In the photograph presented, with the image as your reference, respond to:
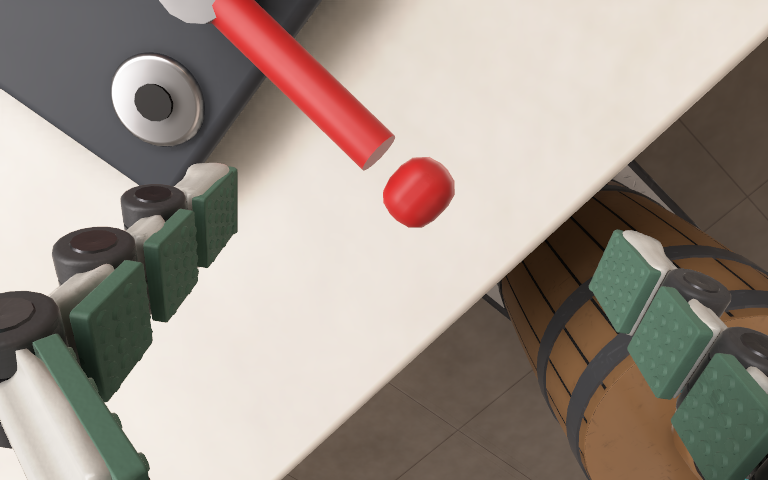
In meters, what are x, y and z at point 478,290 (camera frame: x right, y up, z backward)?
(0.078, -0.042, -0.389)

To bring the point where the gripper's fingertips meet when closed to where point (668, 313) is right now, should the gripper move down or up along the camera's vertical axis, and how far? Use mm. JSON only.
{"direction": "down", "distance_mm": 21}

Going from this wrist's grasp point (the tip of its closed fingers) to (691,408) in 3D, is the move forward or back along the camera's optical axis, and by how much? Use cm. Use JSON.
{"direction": "back", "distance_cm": 4.6}

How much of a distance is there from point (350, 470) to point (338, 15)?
1.674 metres

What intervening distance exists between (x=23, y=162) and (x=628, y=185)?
43.33 inches

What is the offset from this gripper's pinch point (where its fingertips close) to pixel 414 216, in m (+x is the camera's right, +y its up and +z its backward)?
(0.001, 0.007, -0.055)

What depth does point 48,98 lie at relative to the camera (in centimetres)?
28.9

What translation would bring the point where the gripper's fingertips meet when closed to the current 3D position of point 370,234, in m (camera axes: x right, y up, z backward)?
(-0.022, 0.001, -0.219)

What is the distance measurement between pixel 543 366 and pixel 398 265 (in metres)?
0.454

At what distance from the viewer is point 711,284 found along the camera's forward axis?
0.394 ft

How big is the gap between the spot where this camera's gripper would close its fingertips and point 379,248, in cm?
22.4

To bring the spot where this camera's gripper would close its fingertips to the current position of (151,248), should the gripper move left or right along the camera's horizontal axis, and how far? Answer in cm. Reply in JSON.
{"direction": "left", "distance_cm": 6.2}

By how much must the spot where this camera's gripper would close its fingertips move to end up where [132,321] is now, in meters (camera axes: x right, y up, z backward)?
(-0.062, -0.020, 0.055)

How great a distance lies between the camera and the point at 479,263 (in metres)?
0.379

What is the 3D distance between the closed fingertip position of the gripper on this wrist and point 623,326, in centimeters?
6.5

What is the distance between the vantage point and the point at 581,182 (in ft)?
1.151

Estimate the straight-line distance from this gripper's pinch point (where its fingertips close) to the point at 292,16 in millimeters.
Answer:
187

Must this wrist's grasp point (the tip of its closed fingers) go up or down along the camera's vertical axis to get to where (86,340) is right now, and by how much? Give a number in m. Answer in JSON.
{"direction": "down", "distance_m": 0.021}

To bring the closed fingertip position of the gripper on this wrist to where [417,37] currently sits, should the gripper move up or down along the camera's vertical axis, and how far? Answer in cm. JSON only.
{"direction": "up", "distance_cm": 13.0}

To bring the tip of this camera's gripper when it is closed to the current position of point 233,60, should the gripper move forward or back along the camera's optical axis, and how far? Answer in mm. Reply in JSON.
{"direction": "forward", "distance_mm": 131}
